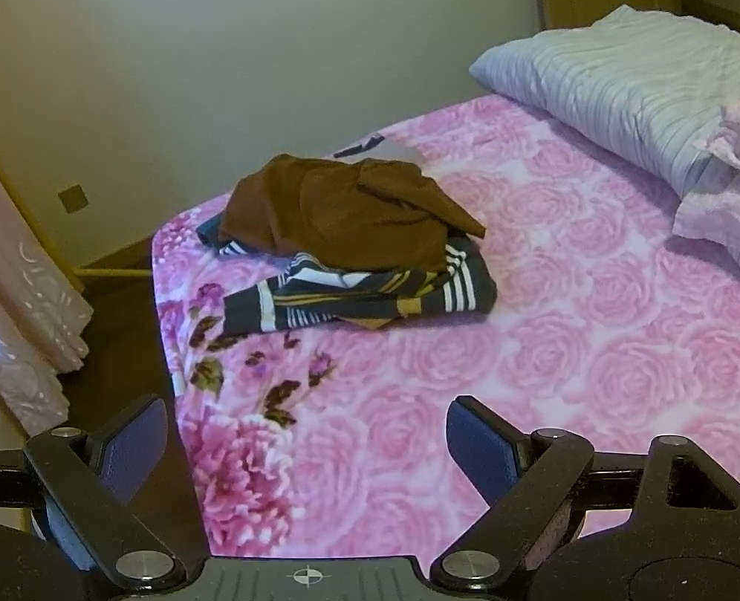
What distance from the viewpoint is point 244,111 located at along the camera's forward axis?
5.772 ft

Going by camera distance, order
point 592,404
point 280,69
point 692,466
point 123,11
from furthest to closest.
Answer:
1. point 280,69
2. point 123,11
3. point 592,404
4. point 692,466

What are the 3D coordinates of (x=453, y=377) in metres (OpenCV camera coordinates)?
(0.104, 0.094, 0.675)

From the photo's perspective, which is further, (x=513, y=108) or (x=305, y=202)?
(x=513, y=108)

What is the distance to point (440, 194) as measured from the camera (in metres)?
0.825

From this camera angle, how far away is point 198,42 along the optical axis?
1.554 metres

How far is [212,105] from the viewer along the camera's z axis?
170.1cm

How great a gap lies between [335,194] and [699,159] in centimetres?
58.0

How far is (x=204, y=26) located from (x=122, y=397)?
116.2 centimetres

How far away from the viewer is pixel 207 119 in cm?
172.4

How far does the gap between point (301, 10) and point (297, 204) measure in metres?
1.099

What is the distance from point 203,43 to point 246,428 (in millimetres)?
1386

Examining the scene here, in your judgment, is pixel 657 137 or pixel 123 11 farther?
pixel 123 11

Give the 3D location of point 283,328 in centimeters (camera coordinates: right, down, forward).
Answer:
(-11.8, 3.9, 75.5)

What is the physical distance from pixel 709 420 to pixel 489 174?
0.578 metres

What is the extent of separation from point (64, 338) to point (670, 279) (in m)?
1.459

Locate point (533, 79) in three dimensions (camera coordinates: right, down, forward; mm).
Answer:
(335, -435, 1016)

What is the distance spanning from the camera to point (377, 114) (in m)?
1.962

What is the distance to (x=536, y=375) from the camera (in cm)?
65.6

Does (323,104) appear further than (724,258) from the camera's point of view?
Yes

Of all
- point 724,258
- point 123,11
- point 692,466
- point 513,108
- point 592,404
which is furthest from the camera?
point 123,11

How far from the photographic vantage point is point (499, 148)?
3.292 feet

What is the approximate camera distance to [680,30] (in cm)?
106.2
